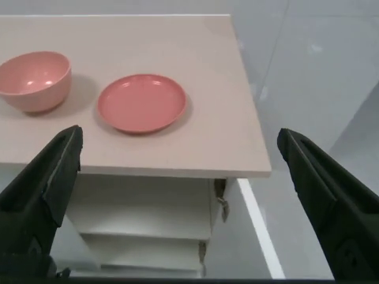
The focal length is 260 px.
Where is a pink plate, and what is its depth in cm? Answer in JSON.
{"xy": [141, 102], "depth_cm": 52.8}
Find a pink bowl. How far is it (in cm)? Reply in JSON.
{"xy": [32, 80], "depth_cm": 54.7}
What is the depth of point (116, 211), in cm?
76.9
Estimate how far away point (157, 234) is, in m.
0.723
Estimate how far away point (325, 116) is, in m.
1.120
